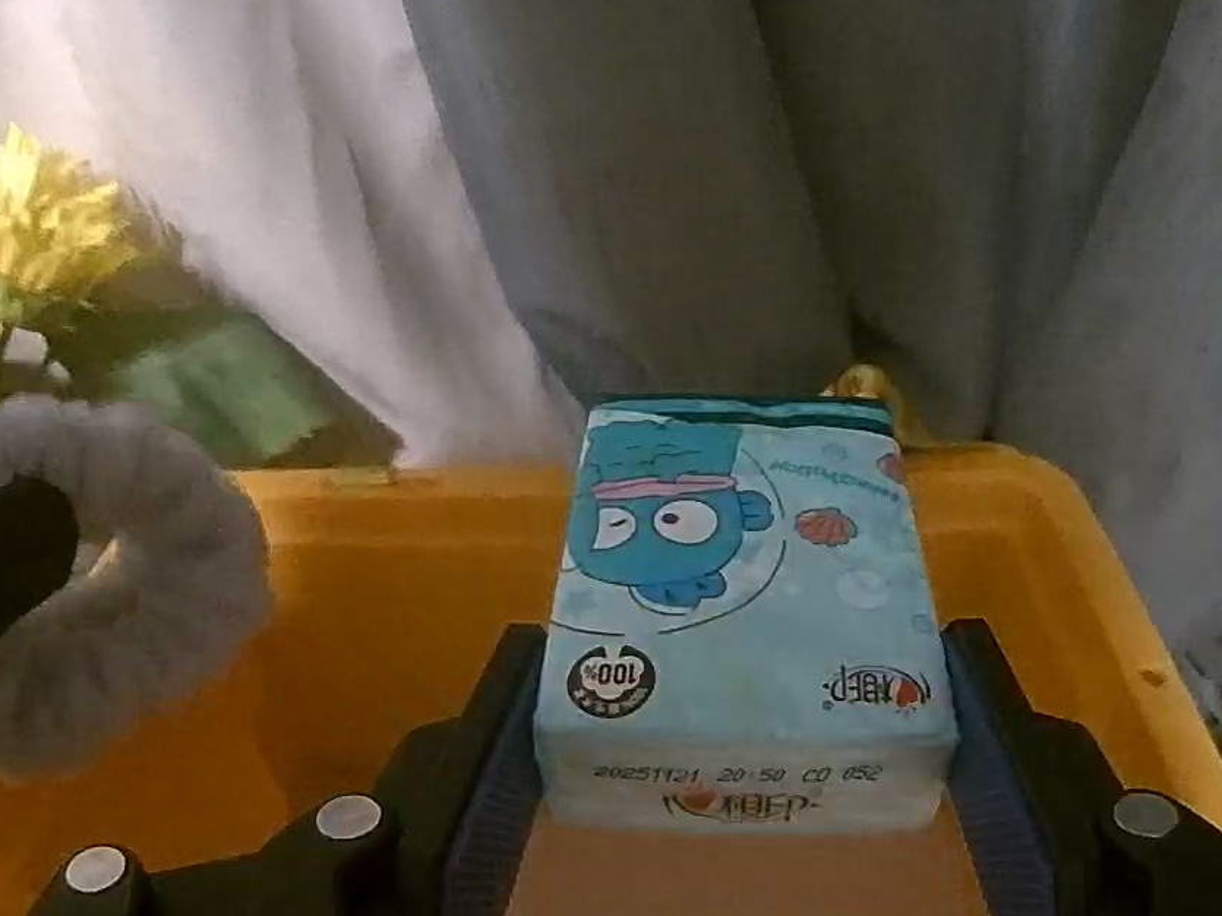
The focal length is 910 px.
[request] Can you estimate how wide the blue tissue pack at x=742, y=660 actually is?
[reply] 0.048 m
